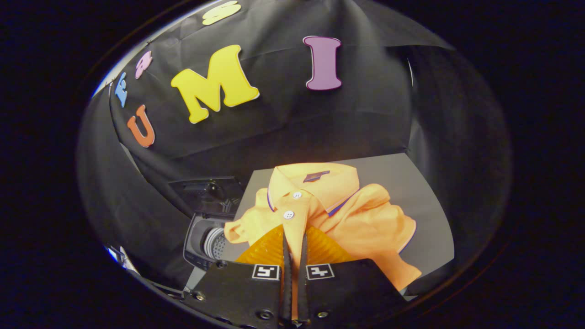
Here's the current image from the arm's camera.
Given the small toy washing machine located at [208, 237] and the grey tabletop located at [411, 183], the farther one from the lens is the small toy washing machine.
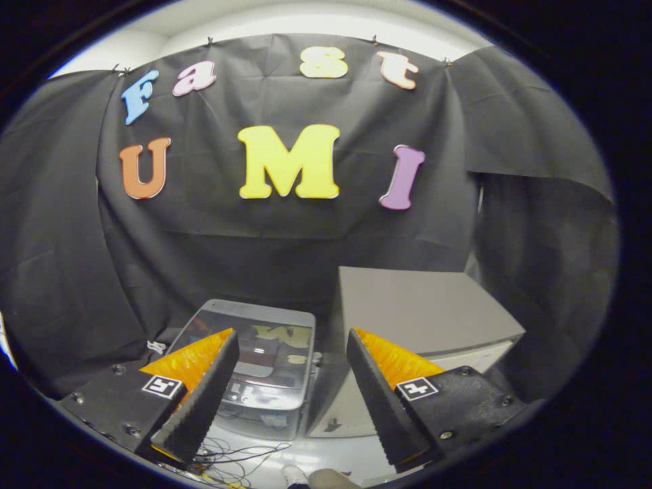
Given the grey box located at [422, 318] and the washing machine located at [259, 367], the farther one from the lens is the washing machine.
